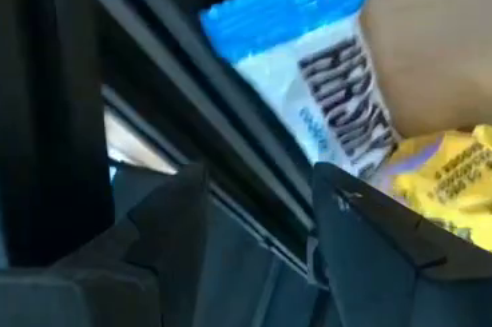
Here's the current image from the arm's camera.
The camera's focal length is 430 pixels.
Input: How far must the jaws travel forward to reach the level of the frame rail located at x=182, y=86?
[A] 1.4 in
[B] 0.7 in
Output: [B]
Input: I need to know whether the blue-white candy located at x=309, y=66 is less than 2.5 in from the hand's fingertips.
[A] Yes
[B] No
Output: [A]
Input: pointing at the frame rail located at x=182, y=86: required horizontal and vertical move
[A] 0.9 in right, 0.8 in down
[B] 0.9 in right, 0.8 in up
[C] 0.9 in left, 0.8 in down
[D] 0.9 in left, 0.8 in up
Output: [D]
